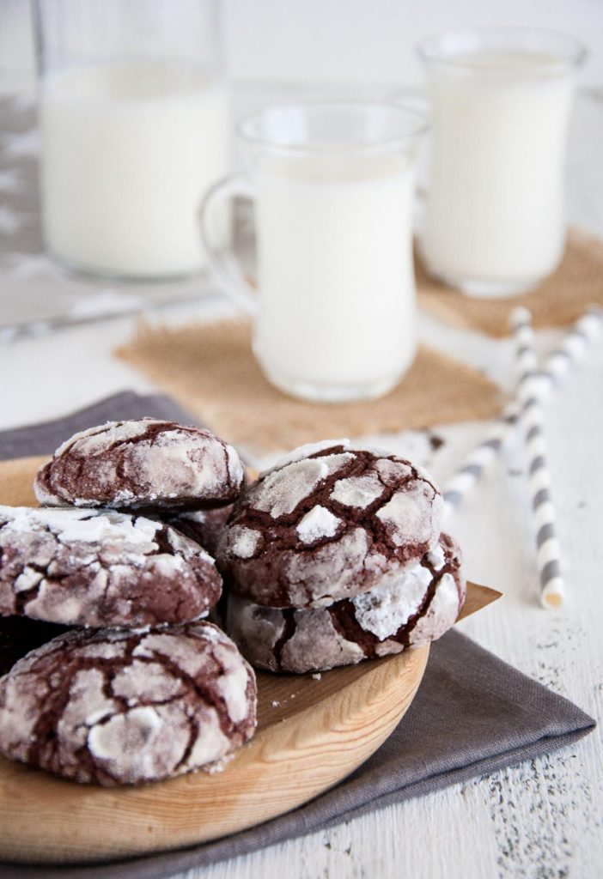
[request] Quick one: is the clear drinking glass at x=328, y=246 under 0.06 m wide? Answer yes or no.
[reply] No
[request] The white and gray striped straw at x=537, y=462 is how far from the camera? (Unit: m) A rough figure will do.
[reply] ~0.62 m
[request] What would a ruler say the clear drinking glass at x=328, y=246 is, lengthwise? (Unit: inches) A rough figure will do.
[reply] ~5 in
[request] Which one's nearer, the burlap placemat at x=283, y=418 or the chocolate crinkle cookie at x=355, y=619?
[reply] The chocolate crinkle cookie
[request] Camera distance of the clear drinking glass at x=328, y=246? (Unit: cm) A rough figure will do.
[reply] ~67 cm
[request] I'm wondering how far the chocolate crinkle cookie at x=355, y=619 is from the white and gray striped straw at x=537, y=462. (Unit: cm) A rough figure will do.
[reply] ~18 cm
